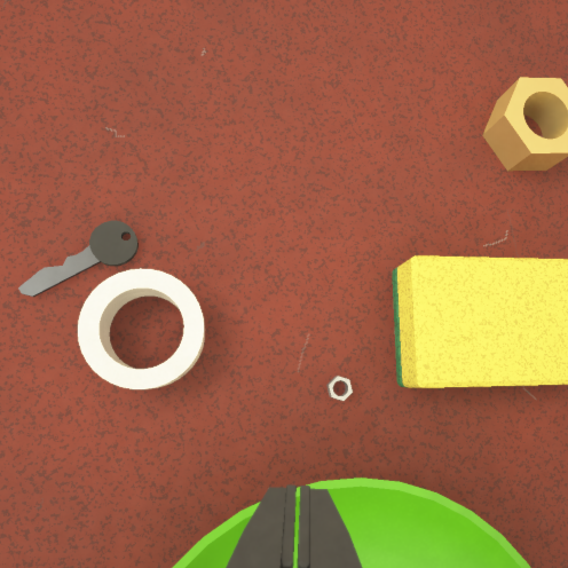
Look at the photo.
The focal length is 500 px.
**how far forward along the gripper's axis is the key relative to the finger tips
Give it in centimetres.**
12.7

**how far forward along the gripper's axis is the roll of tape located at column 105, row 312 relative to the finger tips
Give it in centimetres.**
10.7

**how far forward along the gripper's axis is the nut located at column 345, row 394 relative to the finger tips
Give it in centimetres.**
12.0

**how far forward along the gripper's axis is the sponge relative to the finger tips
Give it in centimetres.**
12.1

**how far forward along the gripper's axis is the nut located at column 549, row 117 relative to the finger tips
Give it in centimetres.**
18.9

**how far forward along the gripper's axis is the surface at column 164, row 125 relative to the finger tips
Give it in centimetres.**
15.9

